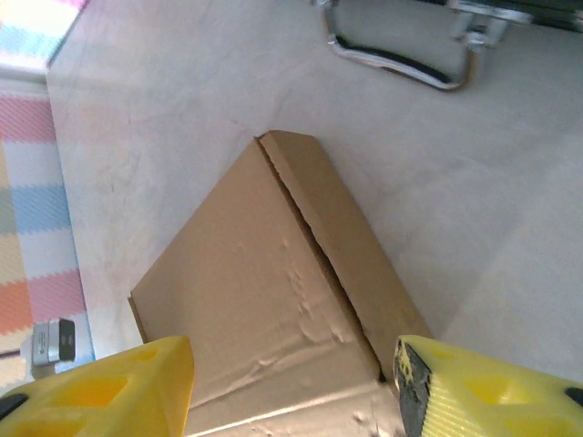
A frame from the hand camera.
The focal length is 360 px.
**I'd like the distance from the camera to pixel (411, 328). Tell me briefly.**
Approximately 20.6 cm.

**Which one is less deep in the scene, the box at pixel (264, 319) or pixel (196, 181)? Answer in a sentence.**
The closer one is the box at pixel (264, 319).

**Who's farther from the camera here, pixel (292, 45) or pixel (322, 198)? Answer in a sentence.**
The farther one is pixel (292, 45).

